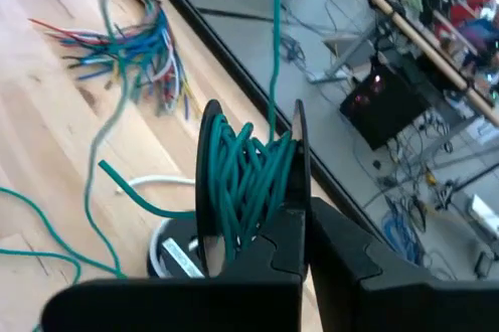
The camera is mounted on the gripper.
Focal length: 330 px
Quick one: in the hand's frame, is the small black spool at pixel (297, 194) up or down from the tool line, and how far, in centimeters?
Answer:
Up by 0.7 cm.
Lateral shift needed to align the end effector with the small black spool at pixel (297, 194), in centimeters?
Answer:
Left by 0.4 cm.
